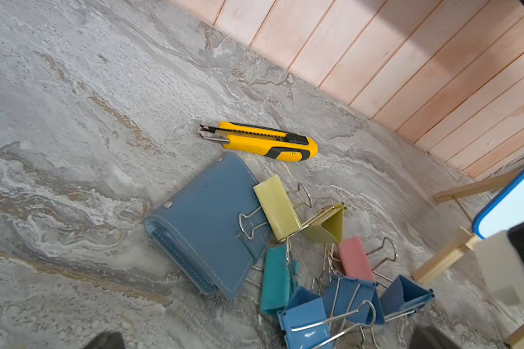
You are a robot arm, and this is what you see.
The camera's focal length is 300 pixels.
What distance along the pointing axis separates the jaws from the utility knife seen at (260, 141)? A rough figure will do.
23 cm

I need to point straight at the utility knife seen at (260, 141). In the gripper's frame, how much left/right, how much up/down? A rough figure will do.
left 1 cm, then down 3 cm

